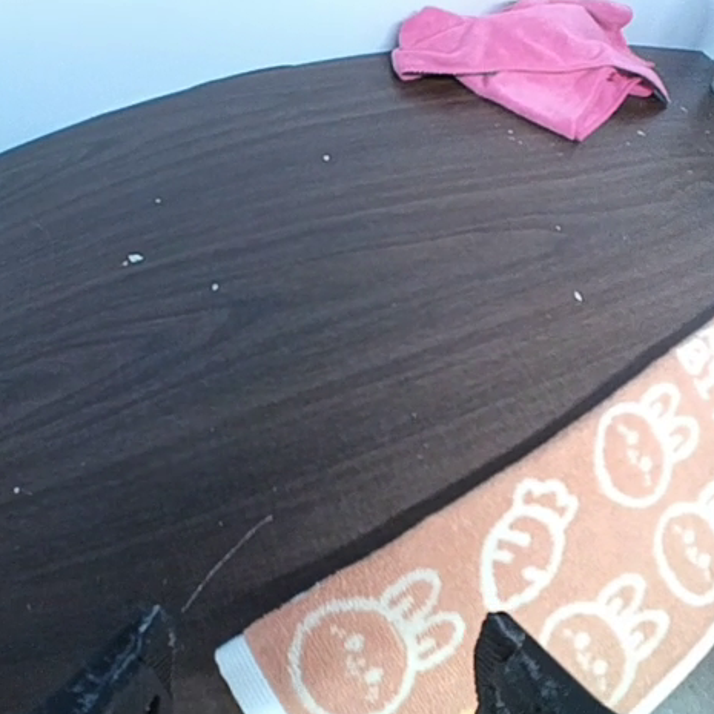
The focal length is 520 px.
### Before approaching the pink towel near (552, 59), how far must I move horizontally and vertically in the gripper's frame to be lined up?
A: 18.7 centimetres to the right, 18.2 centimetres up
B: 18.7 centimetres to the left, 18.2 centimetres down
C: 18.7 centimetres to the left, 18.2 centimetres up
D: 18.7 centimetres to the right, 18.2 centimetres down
A

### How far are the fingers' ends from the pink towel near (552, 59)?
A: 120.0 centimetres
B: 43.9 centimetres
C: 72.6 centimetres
B

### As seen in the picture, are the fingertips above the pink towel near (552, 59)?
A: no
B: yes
A

